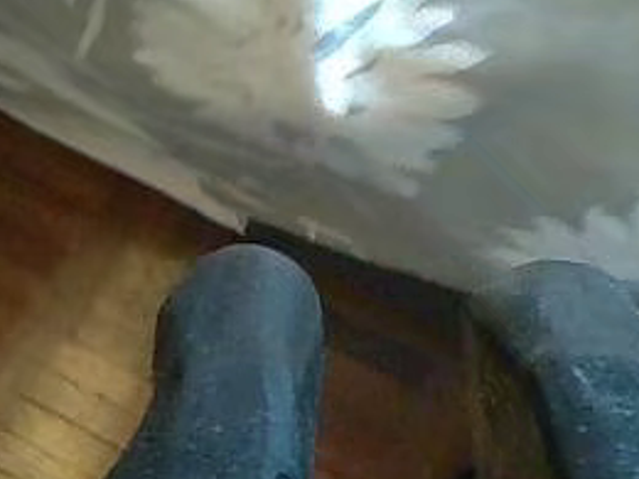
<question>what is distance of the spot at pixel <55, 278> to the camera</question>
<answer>About 69.1 centimeters.</answer>
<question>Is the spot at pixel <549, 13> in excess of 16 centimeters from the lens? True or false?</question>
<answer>True.</answer>
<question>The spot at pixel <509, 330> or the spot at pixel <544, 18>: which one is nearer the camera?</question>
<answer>The spot at pixel <509, 330>.</answer>
